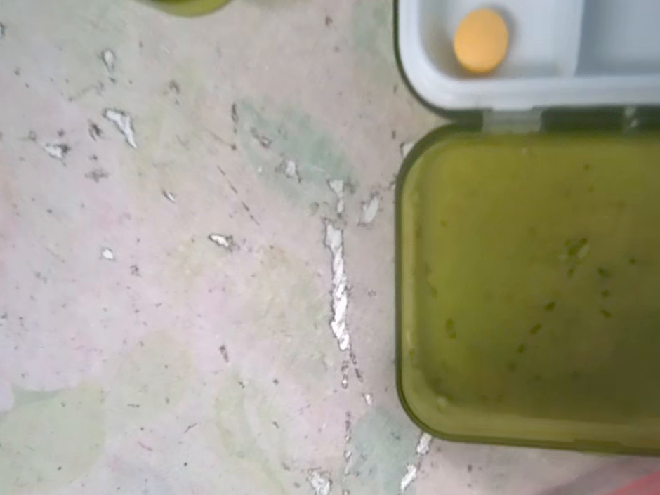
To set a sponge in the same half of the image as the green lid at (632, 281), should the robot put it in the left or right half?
Right.
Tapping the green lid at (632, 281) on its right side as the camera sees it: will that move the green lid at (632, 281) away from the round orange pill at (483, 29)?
No.
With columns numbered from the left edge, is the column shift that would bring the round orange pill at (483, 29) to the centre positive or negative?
Negative.
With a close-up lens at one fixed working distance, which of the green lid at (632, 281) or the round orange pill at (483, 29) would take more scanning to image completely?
The green lid.
